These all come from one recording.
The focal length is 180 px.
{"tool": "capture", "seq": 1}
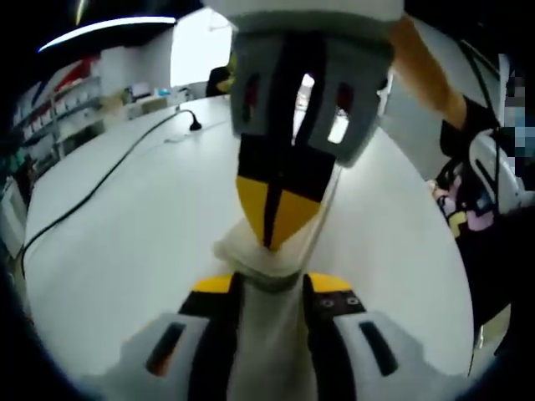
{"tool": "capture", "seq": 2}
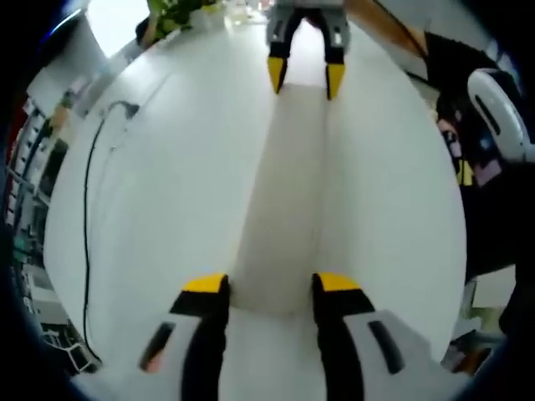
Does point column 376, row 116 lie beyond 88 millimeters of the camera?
Yes.

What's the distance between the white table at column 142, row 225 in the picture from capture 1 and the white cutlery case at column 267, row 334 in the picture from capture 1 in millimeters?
157 millimeters.

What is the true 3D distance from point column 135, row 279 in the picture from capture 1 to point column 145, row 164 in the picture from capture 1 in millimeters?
229 millimeters.

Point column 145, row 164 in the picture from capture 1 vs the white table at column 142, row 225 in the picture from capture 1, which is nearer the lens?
The white table at column 142, row 225 in the picture from capture 1.

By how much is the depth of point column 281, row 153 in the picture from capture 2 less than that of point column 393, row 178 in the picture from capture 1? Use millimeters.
166 millimeters.

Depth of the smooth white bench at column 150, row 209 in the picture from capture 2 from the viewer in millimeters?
171 millimeters.

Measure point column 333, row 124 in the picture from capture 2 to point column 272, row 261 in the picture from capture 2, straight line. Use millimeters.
174 millimeters.

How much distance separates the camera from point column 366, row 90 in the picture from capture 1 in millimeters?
56 millimeters.

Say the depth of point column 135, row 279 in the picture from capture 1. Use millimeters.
100 millimeters.

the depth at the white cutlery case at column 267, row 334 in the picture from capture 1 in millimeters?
88 millimeters.

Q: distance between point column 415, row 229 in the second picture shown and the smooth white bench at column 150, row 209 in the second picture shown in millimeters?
296 millimeters.

